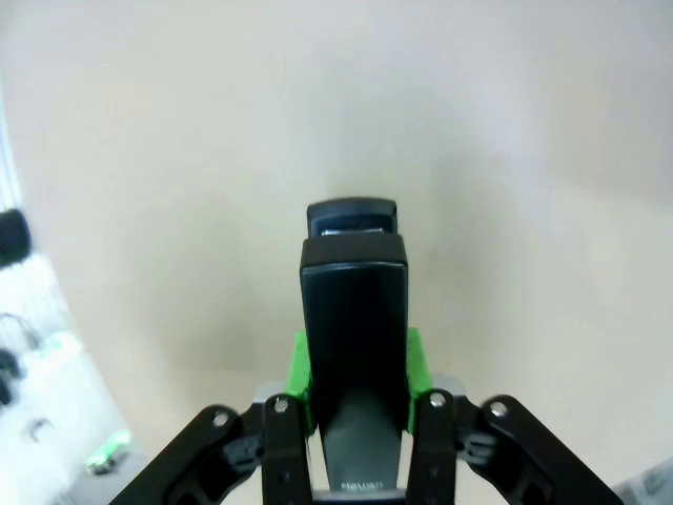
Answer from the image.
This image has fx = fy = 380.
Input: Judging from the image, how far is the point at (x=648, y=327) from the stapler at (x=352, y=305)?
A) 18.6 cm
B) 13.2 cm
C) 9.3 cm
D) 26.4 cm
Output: D)
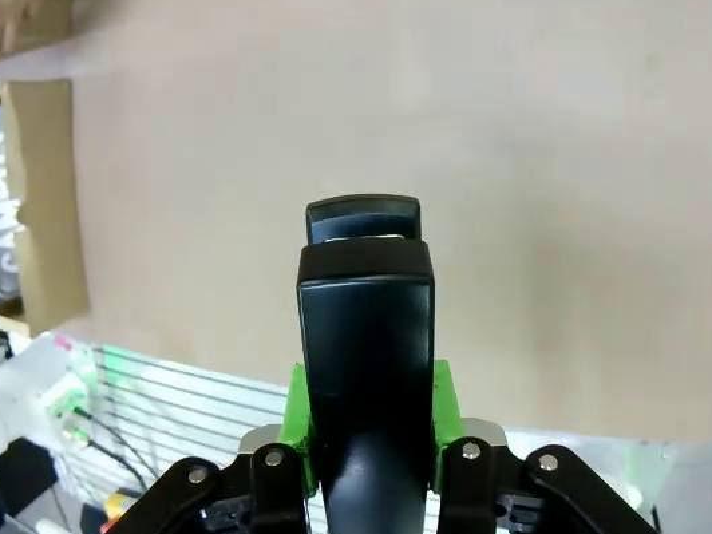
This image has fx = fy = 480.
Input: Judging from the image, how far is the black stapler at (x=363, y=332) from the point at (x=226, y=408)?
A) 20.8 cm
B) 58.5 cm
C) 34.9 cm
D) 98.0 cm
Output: B)
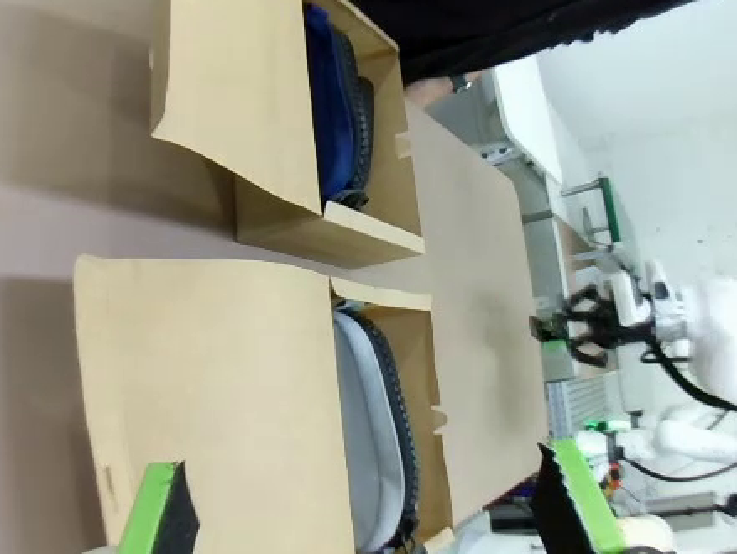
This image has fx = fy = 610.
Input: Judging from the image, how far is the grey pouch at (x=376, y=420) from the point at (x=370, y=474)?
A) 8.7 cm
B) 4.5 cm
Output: B)
